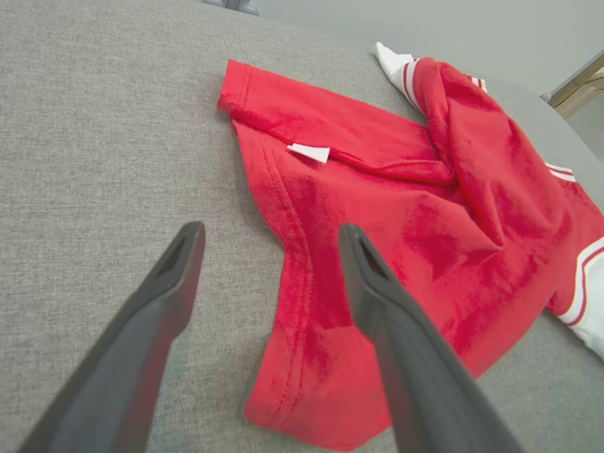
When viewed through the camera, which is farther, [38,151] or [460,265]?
[460,265]

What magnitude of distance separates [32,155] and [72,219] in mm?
44

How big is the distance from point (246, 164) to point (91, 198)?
0.09 m

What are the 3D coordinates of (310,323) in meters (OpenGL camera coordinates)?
(0.004, -0.048, -0.175)

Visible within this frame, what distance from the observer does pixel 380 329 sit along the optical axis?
7.9 cm

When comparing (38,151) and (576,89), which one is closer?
(38,151)

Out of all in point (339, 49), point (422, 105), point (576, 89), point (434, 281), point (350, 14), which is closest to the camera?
point (434, 281)

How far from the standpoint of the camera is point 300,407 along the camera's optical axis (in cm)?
15.2

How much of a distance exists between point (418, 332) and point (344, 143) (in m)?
0.19

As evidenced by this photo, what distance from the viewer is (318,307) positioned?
0.18 metres

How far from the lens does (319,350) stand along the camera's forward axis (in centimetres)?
16.6

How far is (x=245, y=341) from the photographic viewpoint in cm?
16.4

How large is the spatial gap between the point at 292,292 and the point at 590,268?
0.28m

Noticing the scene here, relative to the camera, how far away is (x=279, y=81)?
245 mm

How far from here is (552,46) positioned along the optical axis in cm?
90.2

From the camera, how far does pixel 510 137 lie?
0.995ft

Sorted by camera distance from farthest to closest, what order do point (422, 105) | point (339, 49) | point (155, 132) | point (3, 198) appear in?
point (339, 49)
point (422, 105)
point (155, 132)
point (3, 198)

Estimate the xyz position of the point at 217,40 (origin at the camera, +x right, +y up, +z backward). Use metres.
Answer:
(-0.071, 0.158, -0.276)

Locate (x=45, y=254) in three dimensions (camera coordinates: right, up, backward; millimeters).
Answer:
(-115, -13, -141)

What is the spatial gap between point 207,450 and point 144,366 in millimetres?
101

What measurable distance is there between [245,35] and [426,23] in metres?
0.60

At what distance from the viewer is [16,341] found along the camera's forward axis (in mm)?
123

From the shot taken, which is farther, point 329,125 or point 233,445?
point 329,125
